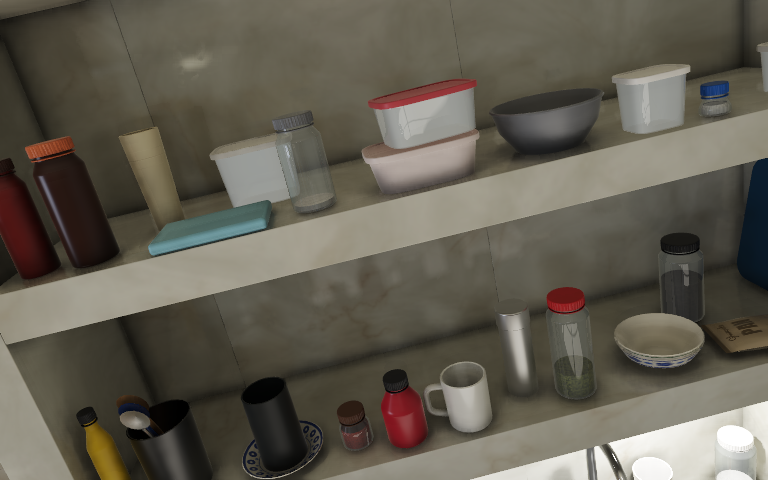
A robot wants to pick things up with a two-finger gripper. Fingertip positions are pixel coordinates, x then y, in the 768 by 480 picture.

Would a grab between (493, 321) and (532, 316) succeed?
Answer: Yes

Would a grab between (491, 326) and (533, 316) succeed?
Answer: Yes

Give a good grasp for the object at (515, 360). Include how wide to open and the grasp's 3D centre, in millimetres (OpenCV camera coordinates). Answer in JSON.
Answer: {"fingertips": [[490, 324], [535, 318]], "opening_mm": 79, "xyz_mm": [230, 146, 1011]}

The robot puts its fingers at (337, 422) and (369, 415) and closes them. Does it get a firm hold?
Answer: Yes

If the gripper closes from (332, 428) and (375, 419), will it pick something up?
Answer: Yes

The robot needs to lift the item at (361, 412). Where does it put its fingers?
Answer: [[335, 428], [371, 417]]

